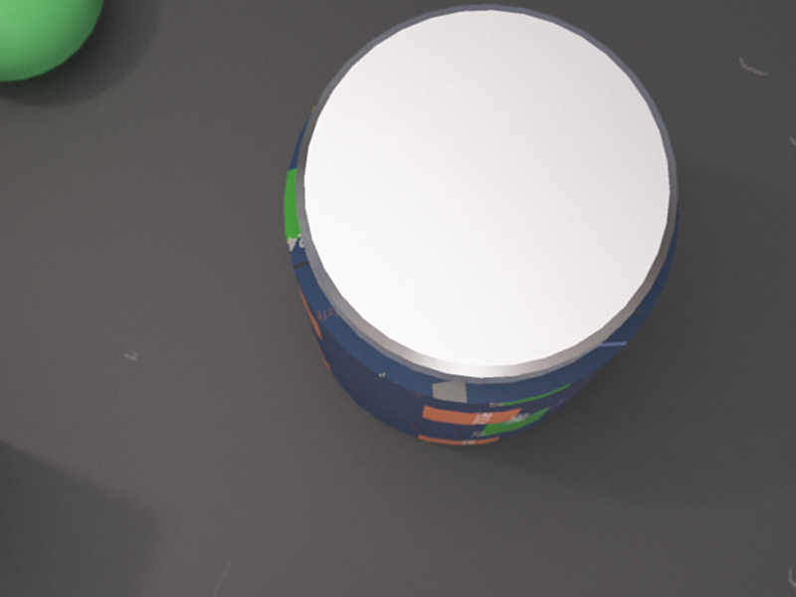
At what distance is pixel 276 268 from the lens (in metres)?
0.46

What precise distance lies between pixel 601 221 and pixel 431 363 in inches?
1.73

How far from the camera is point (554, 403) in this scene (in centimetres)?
38.6

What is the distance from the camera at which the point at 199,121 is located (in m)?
0.47

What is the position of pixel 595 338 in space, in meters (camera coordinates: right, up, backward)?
(0.039, -0.008, -0.326)

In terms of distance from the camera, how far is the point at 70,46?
0.44m

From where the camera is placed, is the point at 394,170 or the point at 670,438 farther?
the point at 670,438

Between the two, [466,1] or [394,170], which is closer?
[394,170]

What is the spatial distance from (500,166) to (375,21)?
15.2 centimetres

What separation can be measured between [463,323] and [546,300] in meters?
0.02

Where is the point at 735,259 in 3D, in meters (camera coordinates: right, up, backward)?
(0.093, 0.011, -0.461)

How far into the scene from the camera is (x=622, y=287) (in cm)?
32.7

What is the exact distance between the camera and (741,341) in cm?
45.7

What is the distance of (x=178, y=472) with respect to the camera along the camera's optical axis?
45.0cm

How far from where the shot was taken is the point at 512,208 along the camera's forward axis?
33.0 centimetres
